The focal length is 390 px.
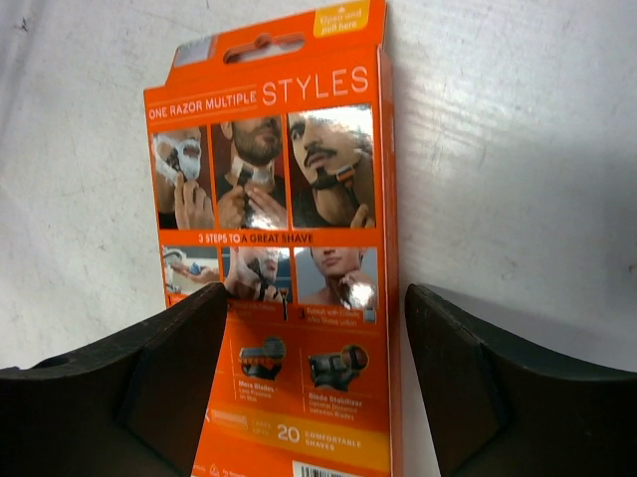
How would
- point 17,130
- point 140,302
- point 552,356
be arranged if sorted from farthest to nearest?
point 17,130 > point 140,302 > point 552,356

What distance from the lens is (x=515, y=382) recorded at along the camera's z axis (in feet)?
0.211

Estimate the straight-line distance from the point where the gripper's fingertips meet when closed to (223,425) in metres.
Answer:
0.073

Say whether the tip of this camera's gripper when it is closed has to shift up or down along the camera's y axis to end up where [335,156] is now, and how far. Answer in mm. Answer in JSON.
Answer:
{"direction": "up", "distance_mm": 45}

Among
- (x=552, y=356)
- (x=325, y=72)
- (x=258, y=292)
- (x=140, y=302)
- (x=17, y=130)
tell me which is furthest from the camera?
(x=17, y=130)

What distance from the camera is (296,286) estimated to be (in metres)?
0.140

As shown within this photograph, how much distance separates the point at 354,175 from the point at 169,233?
83 millimetres

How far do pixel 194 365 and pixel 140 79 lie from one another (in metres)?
0.147

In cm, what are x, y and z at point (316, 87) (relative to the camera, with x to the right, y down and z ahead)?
(0.0, -4.9, 12.8)

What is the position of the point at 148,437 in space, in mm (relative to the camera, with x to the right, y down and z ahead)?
(-36, 44, 84)

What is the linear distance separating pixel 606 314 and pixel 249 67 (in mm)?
149

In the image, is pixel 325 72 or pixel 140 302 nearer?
pixel 325 72

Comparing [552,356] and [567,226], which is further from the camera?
[567,226]

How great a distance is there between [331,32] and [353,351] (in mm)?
113

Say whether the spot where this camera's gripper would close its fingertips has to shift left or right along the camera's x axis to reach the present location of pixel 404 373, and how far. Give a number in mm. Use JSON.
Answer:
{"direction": "right", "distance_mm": 38}

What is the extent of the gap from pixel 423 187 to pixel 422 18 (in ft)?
0.194

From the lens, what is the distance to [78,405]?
0.060 m

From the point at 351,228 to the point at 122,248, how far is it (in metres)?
0.144

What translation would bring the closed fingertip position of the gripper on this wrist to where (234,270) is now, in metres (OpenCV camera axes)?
(-0.028, -0.006, 0.001)

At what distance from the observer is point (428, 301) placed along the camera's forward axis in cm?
11.9

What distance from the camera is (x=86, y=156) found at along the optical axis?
0.213 meters

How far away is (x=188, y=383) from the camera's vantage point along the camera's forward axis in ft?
0.354

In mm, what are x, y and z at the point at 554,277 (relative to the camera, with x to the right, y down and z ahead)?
(81, 14, 132)

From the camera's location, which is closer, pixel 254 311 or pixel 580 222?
pixel 580 222

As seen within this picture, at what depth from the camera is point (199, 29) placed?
173 mm

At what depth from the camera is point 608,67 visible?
0.118 meters

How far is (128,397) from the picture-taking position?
0.076 metres
